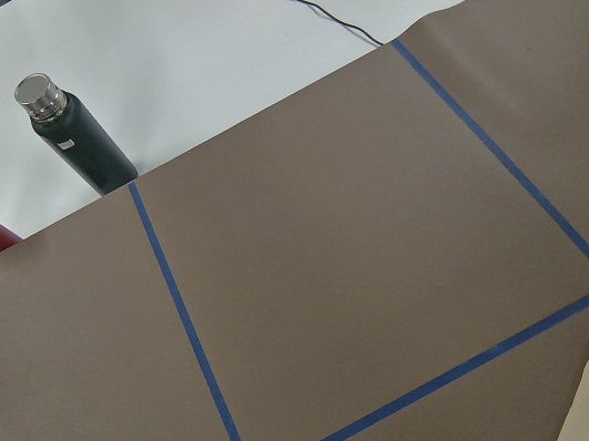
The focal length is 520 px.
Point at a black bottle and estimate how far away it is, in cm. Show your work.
Position in the image: (60, 119)
Edge pixels: (56, 151), (91, 117)
Apparent size = sqrt((91 - 56)^2 + (151 - 117)^2) = 49 px
True size ≈ 6.4 cm
Distance = focal length * true size / apparent size = 520 * 6.4 / 49 = 67.9 cm
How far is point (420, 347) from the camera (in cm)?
51.4
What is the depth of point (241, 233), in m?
0.616
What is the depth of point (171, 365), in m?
0.566
